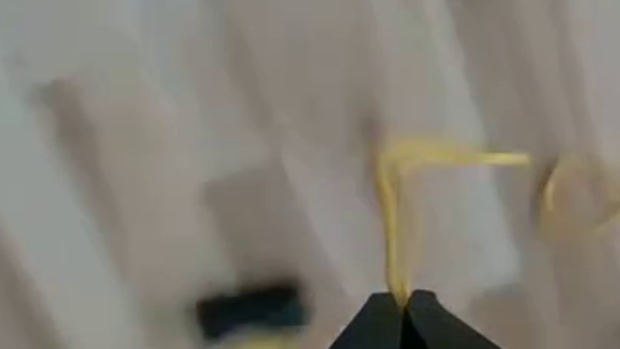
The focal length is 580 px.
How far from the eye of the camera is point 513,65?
0.267 meters

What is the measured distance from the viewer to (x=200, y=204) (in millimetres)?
271

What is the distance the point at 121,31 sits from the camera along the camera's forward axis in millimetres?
253

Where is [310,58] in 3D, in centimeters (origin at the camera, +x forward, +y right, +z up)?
(26.1, 0.1, 5.0)

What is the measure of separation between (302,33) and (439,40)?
6.1 centimetres

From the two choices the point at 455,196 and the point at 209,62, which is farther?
the point at 455,196

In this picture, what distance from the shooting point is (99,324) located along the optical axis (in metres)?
0.280

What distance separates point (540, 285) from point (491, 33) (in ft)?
0.425

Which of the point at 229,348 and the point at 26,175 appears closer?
the point at 26,175

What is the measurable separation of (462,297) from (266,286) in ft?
0.326

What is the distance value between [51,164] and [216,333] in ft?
0.351

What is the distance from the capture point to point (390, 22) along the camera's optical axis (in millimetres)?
260

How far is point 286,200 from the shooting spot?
273 millimetres

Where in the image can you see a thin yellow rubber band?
[390, 218]

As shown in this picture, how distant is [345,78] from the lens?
263 mm

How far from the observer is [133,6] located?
0.252 m

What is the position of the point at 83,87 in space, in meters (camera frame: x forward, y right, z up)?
(0.257, -0.095, 0.036)
